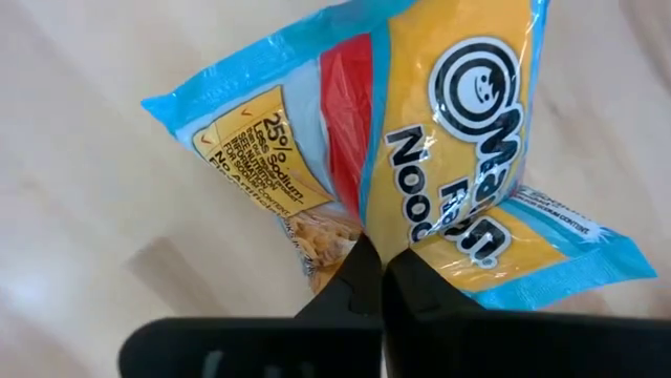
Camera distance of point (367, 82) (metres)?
0.088 m
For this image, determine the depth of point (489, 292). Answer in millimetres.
109 mm
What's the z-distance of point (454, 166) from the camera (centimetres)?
9.4 cm
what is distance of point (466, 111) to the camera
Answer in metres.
0.089 m
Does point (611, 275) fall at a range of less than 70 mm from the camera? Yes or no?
No
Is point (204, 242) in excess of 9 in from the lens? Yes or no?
No
